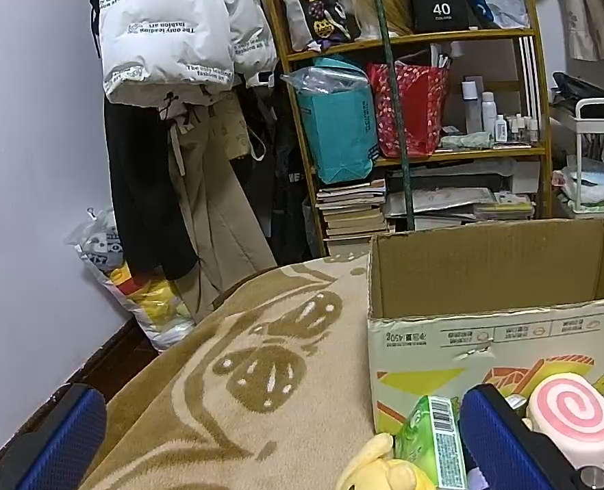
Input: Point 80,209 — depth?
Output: 110.5 cm
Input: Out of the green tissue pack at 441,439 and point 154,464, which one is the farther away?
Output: Point 154,464
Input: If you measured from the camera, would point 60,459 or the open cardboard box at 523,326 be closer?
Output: Point 60,459
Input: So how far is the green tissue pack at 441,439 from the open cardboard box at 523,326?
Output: 8.8 cm
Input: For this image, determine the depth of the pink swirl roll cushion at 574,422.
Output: 20.2 cm
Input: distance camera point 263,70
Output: 99.4 cm
